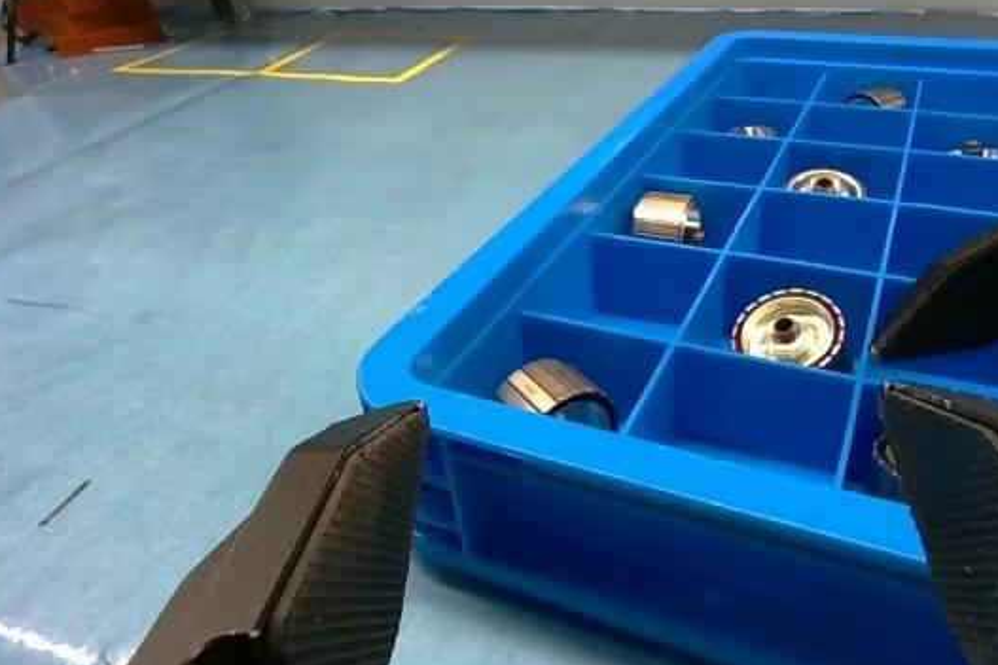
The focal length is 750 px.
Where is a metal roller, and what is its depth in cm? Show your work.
Position in the image: (548, 385)
Edge pixels: (508, 377), (611, 402)
Apparent size = sqrt((611 - 508)^2 + (402 - 377)^2) = 106 px
True size: about 2.9 cm
Distance from the camera = focal length * true size / apparent size = 750 * 2.9 / 106 = 20.5 cm
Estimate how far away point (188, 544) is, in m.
0.227
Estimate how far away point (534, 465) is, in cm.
16.1
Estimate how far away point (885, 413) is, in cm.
10.7
